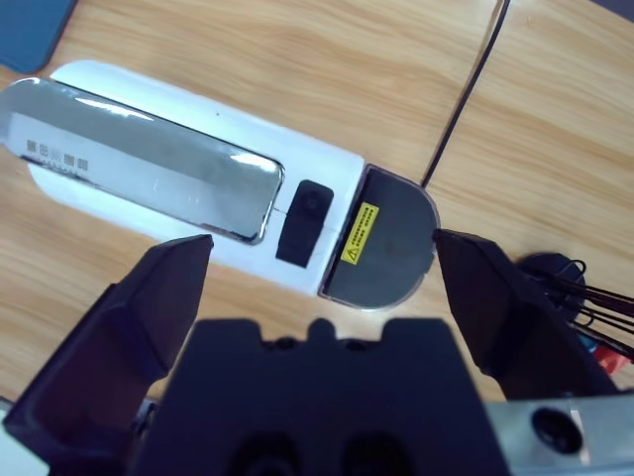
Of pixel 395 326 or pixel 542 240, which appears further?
pixel 542 240

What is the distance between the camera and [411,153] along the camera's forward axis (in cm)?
36.7

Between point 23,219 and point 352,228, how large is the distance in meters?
0.473

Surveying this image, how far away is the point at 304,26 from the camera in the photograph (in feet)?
1.154

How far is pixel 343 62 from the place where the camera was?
14.00 inches

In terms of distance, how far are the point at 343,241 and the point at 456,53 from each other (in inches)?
11.90

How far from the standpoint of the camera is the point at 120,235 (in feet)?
1.290

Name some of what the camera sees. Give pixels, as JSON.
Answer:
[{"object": "grey water tank lid", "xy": [381, 239]}]

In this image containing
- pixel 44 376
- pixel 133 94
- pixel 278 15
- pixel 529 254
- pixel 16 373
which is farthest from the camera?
pixel 16 373

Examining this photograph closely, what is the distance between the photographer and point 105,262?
0.398m

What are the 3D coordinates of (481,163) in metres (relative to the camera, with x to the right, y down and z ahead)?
(0.196, -0.110, 0.365)

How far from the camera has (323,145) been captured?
18.0 centimetres

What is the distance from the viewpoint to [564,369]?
62 millimetres

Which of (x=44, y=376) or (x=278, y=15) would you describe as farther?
(x=278, y=15)

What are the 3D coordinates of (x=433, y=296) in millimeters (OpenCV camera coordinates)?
(144, 59, 388)

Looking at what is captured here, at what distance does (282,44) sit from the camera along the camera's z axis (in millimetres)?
355

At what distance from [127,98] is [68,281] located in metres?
0.366

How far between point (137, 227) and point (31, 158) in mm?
68
